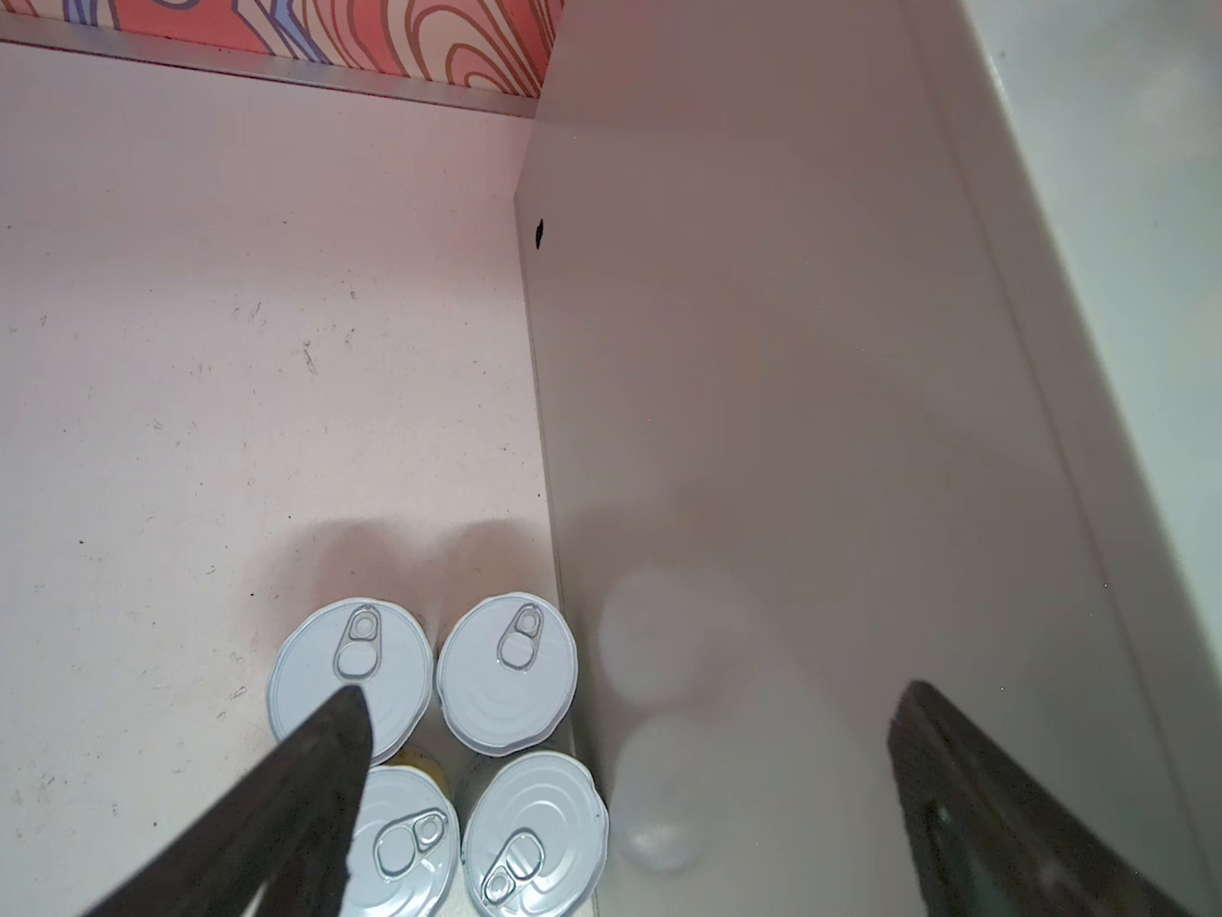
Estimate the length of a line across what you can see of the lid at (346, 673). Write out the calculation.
True size: about 7.3 cm
Opposite edges: (278, 657), (429, 694)
Size in the image = sqrt((429 - 278)^2 + (694 - 657)^2) = 155 px
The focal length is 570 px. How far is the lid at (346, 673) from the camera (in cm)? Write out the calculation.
Depth = focal length * true size / size in the image = 570 * 7.3 / 155 = 26.8 cm
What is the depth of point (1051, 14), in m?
0.114
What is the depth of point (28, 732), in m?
0.281
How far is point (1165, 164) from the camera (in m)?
0.111
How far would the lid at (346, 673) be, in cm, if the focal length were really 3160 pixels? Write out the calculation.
Depth = focal length * true size / size in the image = 3160 * 7.3 / 155 = 148.8 cm
